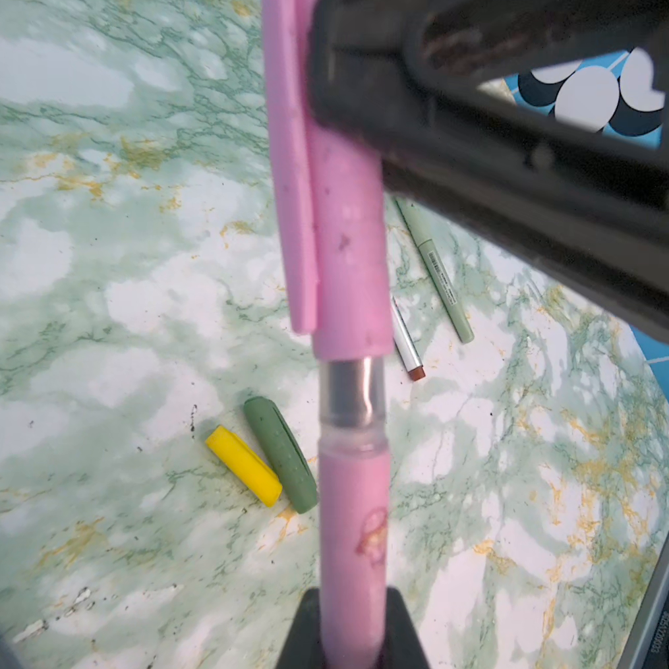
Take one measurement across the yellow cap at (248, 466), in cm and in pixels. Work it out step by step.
True span ≈ 4.1 cm
Edge pixels: (214, 431), (278, 497)
Span in pixels = √((278 - 214)² + (497 - 431)²) = 92 px
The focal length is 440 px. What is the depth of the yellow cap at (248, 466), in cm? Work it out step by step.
Depth = focal length × true span / span in pixels = 440 × 4.1 / 92 = 19.6 cm
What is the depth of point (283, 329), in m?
0.250
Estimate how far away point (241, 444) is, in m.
0.206
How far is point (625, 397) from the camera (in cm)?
48.3
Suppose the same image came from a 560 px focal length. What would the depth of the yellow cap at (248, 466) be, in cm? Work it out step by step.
Depth = focal length × true span / span in pixels = 560 × 4.1 / 92 = 25.0 cm
